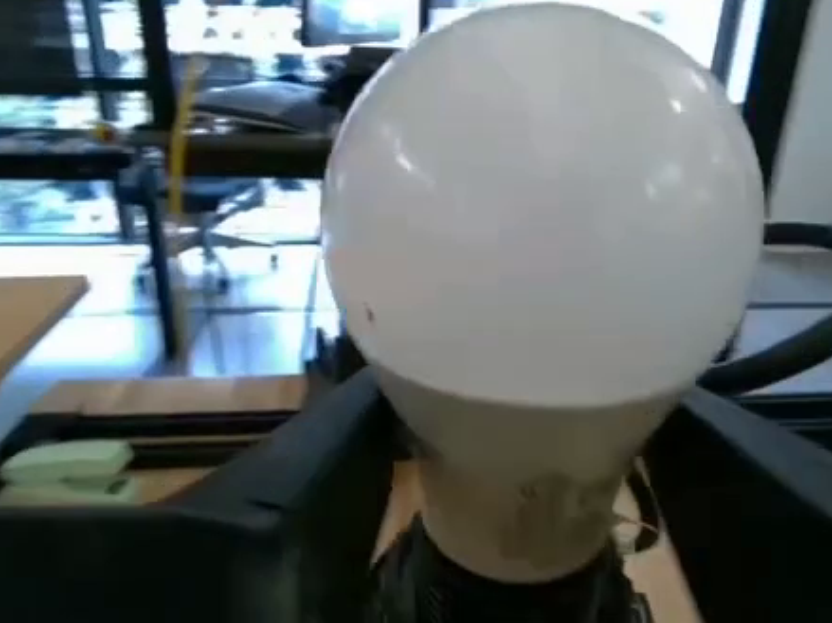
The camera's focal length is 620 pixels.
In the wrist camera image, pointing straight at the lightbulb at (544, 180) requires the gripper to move up.
